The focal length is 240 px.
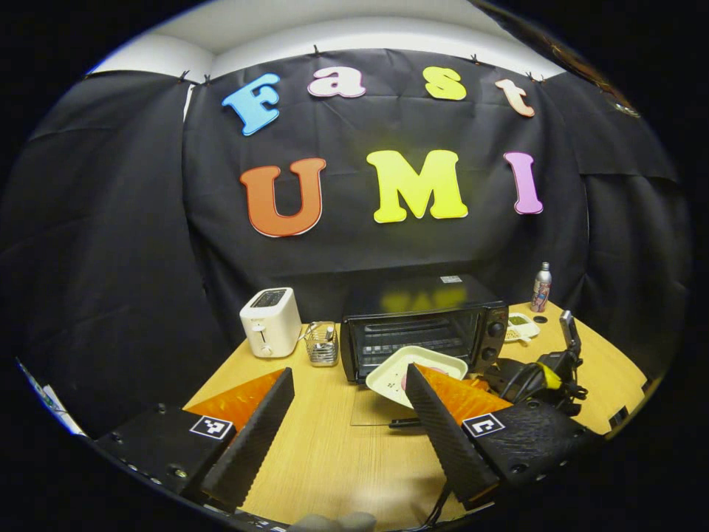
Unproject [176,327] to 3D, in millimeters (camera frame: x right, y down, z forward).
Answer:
(-585, 226, 586)

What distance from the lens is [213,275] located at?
0.765m

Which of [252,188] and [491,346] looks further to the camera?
[252,188]

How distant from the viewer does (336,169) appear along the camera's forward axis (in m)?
0.730

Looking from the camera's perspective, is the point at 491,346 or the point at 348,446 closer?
the point at 348,446

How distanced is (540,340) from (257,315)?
0.750 metres

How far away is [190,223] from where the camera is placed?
0.689 metres

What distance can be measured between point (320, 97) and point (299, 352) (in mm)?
987

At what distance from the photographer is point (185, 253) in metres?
0.653

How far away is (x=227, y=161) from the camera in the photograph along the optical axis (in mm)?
685

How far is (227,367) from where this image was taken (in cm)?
49.2

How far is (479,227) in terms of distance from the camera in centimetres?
74.6

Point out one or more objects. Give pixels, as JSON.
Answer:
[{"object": "desk", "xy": [339, 465]}]

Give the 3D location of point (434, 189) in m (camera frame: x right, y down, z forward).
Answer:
(0.273, -0.297, 0.734)

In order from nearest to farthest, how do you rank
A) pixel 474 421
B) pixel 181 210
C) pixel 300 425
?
1. pixel 474 421
2. pixel 300 425
3. pixel 181 210

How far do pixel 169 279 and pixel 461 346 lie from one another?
85.9cm

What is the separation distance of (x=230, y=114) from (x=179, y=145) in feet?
0.803

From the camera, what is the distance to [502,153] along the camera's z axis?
68.5cm
